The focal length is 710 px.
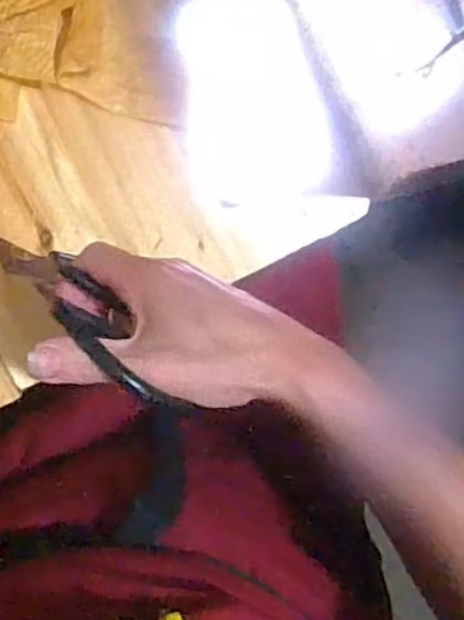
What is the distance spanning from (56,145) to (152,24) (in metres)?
0.127

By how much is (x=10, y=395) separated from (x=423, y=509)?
0.344 meters

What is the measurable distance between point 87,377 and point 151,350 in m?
0.036

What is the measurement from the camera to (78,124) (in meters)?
0.584

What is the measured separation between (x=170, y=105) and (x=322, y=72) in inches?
4.95

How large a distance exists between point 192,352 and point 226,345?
0.061 ft

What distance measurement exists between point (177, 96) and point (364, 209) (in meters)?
0.185

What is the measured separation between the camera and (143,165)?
1.945 feet

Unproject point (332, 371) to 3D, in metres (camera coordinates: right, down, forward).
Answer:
(0.054, 0.033, 0.394)

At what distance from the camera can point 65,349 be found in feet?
1.170

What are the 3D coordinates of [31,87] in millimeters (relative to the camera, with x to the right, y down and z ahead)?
(-166, -184, 573)

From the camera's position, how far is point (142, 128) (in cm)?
58.9

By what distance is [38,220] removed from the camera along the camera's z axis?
58.9cm

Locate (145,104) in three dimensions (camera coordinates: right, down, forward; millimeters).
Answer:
(-73, -172, 589)

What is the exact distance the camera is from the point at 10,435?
569 millimetres

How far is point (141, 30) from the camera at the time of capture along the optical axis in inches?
23.03

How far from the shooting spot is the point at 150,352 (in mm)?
367

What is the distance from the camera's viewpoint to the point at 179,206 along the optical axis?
600 mm
